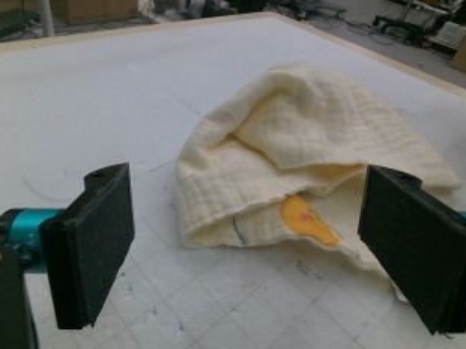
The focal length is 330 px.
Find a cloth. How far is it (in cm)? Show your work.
Pixel: (277, 154)
Opposite edges: (220, 107), (376, 264)
Size in the image = √((376 - 220)² + (264 - 107)²) = 221 px
Physical size ≈ 13.1 cm
Depth = focal length × physical size / size in the image = 330 × 13.1 / 221 = 19.6 cm
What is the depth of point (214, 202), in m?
0.173
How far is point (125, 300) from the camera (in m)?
0.155
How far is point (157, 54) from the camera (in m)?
0.376
